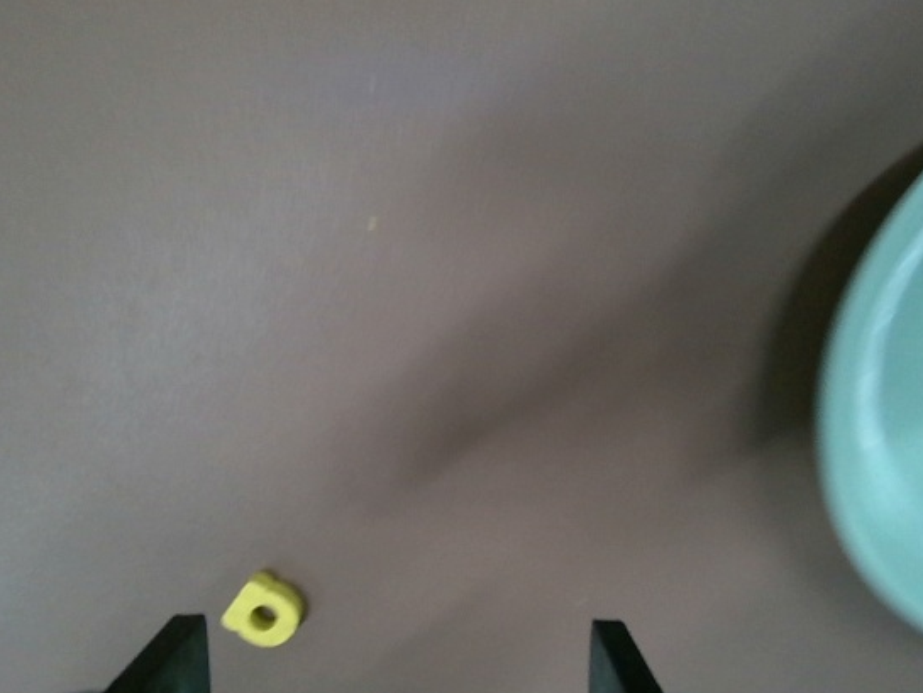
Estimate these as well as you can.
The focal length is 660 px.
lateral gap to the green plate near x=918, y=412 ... right 15.9 centimetres
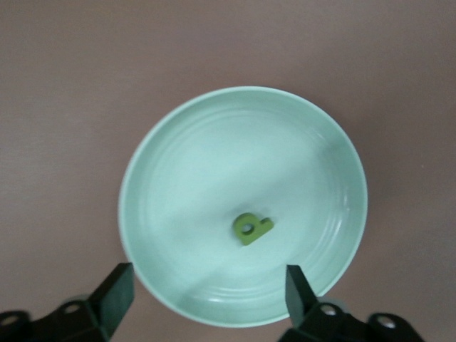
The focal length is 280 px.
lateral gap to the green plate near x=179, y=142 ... left 2.8 centimetres
